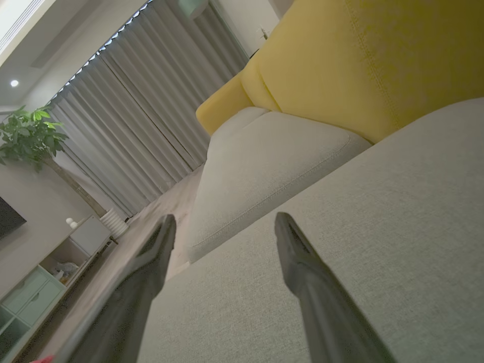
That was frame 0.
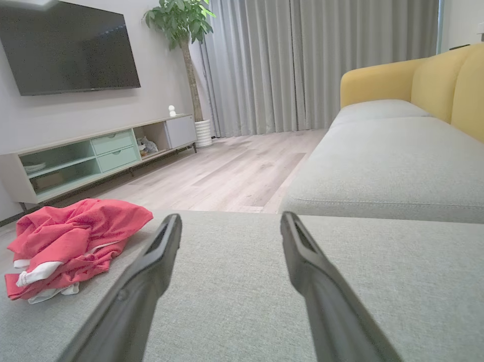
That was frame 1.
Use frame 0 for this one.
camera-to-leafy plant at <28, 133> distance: 267 cm
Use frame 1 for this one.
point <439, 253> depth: 29 cm
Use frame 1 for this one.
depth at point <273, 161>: 225 cm
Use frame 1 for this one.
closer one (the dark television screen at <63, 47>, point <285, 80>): the dark television screen at <63, 47>
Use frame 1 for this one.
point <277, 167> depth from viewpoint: 207 cm
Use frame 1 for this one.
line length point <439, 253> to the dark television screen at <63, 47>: 268 cm
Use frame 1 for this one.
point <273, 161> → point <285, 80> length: 178 cm
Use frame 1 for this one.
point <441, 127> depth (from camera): 104 cm
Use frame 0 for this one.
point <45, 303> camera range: 180 cm
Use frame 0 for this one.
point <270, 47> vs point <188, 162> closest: point <270, 47>
